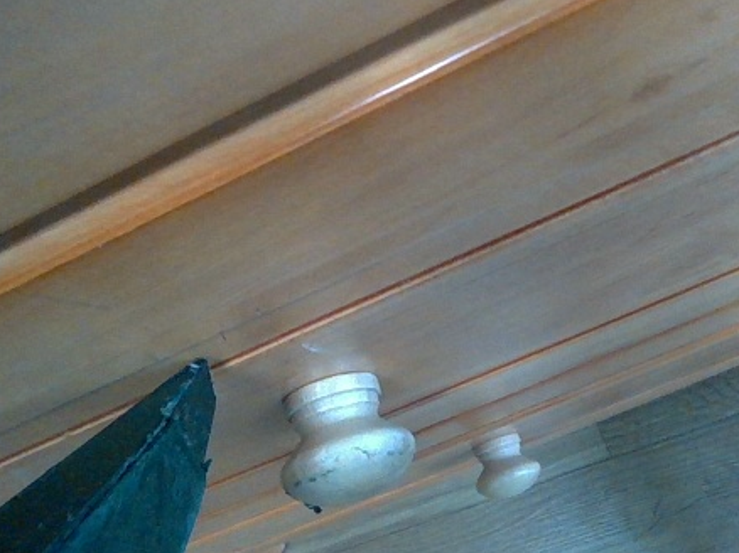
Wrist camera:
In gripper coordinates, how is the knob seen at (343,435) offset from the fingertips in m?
0.020 m to the left, 0.018 m down, 0.004 m forward
